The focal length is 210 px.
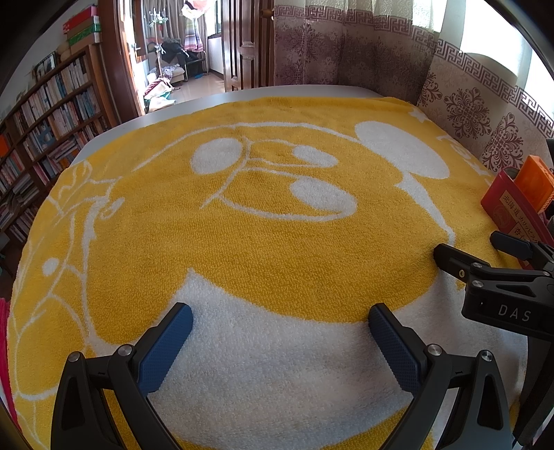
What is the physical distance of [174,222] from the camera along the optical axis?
0.149 metres

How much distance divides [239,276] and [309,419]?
90mm

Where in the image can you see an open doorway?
(180, 52)

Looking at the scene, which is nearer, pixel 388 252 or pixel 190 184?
pixel 388 252

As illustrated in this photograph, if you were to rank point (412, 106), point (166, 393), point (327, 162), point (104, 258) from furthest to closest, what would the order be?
point (412, 106), point (327, 162), point (104, 258), point (166, 393)

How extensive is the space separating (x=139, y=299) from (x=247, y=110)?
1.004 feet

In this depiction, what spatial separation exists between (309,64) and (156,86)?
111.58 inches

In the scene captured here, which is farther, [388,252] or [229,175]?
[229,175]

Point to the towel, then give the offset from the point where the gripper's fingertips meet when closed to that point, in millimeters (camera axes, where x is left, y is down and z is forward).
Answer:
(242,225), offset (27, -48, 18)

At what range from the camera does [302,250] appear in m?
0.136

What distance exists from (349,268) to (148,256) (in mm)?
138

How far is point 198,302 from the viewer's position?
0.114 meters

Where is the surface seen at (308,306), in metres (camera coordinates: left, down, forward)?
(-0.015, 0.035, 0.114)

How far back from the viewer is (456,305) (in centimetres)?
10.9

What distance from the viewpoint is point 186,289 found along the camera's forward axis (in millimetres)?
118

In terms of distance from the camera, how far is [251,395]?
0.085 m

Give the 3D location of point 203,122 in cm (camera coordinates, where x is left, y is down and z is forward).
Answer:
(11.4, -18.0, 26.3)

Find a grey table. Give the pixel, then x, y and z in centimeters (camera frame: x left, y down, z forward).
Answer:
[194,104], at (18.0, -29.0, 34.5)

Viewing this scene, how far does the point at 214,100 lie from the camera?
1.139 feet

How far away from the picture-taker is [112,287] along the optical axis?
114 millimetres

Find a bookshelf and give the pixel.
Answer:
[44, 120]
